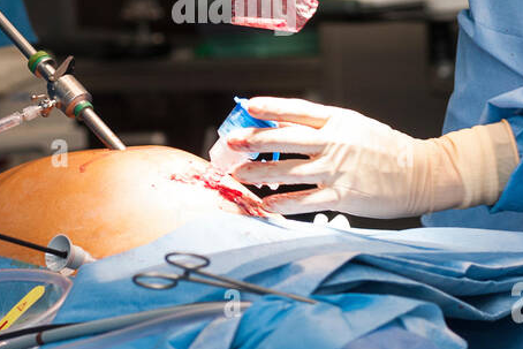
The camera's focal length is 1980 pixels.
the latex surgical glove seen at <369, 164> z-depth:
1.59 metres.
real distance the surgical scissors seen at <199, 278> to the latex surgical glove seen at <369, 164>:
0.21 metres.
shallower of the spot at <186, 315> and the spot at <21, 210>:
The spot at <186, 315>.
